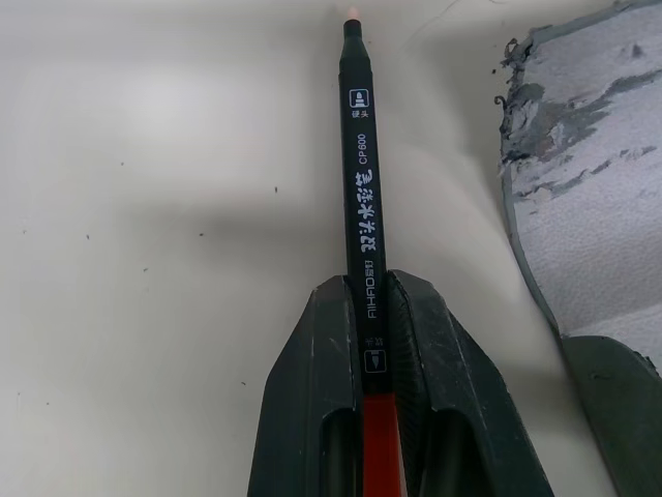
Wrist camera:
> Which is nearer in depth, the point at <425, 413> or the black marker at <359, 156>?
the point at <425, 413>
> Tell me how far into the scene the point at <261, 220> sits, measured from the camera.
4.3 inches
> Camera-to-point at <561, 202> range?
3.8 inches
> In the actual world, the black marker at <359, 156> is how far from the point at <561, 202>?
2.0 inches
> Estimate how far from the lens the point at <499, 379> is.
2.6 inches
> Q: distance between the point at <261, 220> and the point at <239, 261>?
0.5 inches
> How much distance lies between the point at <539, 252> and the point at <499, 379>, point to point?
1.8 inches
